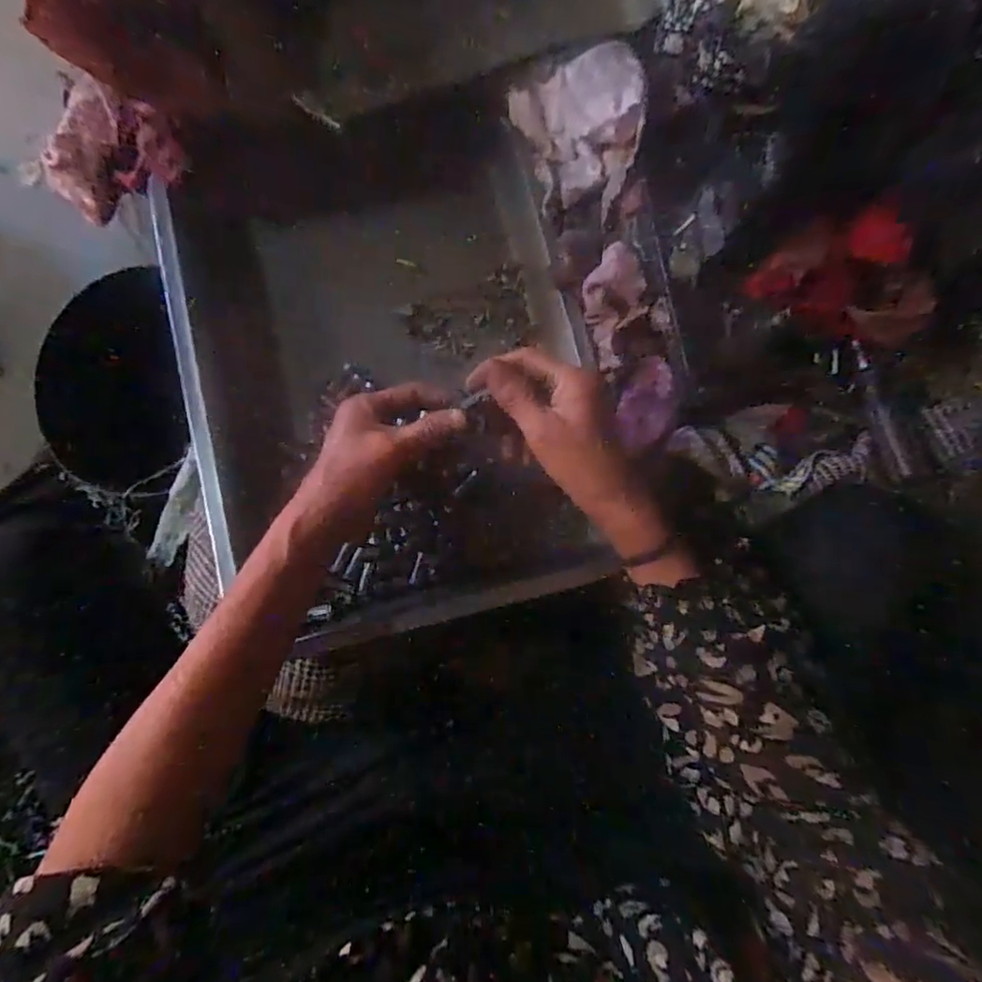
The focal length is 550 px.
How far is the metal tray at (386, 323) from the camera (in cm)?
41.3
